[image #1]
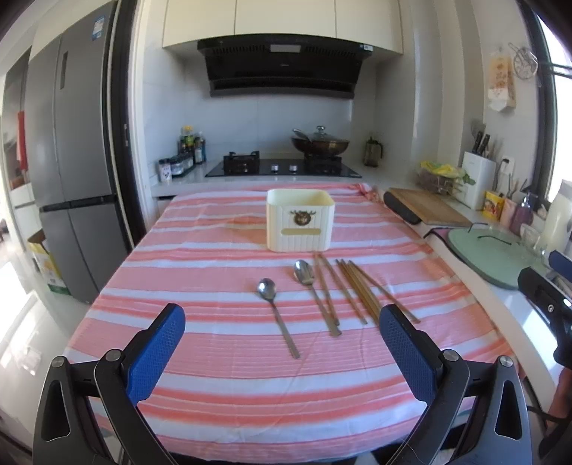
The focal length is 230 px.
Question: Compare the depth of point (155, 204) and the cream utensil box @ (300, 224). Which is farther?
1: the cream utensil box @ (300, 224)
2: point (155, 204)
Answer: 2: point (155, 204)

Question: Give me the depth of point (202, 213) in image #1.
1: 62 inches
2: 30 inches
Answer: 2: 30 inches

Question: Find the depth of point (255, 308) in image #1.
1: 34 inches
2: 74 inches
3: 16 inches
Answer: 3: 16 inches

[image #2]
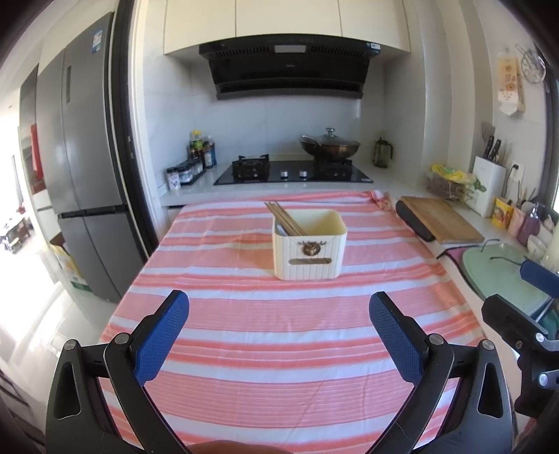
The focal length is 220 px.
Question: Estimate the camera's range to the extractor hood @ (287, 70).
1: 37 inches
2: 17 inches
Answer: 1: 37 inches

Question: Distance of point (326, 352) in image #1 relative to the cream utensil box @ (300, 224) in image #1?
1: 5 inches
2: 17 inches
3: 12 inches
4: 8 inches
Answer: 3: 12 inches

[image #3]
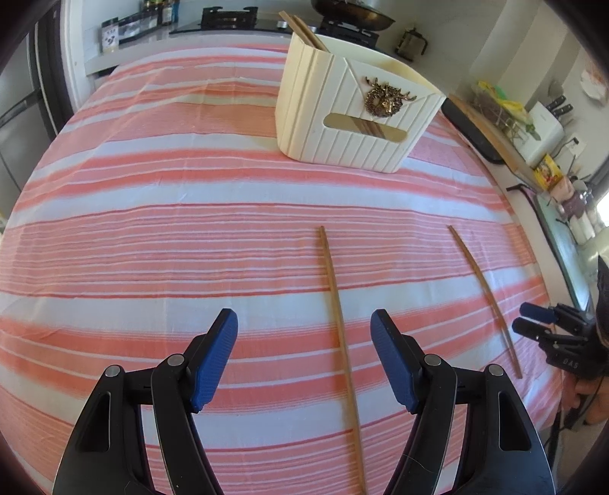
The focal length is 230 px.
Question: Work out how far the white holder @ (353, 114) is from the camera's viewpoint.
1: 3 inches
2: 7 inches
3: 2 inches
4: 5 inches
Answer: 2: 7 inches

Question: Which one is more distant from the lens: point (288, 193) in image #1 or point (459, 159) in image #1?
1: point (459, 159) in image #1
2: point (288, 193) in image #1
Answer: 1: point (459, 159) in image #1

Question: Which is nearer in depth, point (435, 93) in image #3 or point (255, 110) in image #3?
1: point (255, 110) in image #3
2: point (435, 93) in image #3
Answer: 2: point (435, 93) in image #3

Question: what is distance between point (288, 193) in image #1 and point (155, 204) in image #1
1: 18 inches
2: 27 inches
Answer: 2: 27 inches

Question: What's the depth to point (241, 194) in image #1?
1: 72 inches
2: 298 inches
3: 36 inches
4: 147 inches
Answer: 3: 36 inches

